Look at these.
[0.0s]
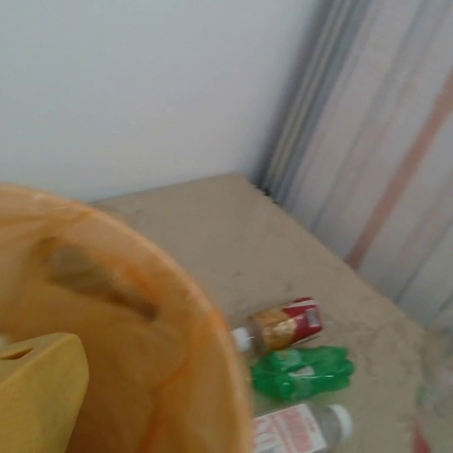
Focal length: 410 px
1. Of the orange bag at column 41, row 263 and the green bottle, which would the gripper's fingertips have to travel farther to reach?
green bottle
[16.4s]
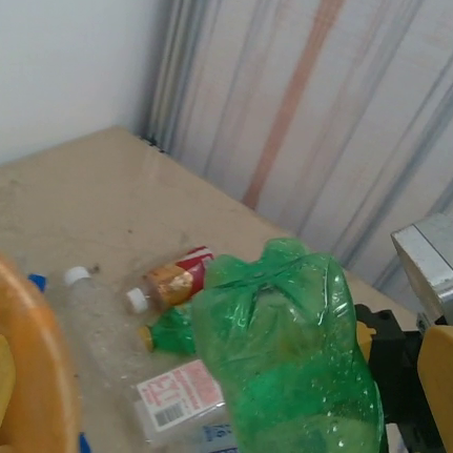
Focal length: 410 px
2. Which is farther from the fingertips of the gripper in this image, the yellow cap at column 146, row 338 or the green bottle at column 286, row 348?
yellow cap
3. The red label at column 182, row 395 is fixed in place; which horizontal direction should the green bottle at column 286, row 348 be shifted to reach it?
left
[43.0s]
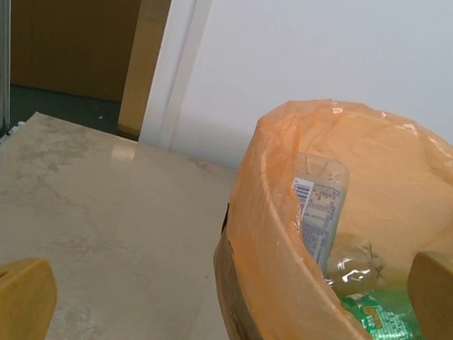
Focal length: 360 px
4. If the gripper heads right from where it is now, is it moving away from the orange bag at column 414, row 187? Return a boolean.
False
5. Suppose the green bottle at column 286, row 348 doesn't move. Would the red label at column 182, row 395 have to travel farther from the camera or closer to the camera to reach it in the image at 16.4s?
closer
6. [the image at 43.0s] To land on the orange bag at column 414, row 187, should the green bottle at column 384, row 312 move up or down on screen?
up
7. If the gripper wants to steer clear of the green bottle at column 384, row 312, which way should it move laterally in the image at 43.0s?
left
